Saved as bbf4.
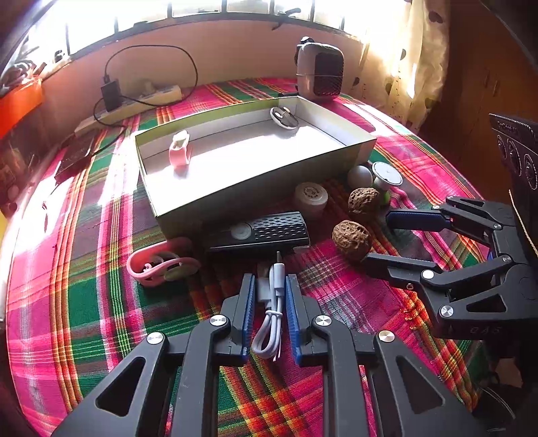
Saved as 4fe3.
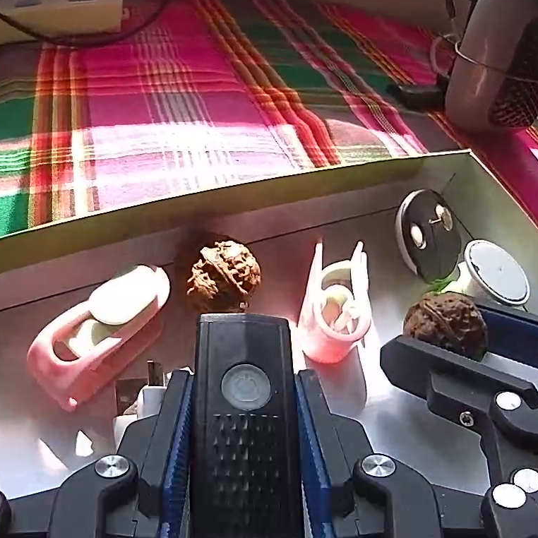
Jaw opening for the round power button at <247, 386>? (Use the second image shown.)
13 mm
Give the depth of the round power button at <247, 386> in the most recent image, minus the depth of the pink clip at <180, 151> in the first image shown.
-75 mm
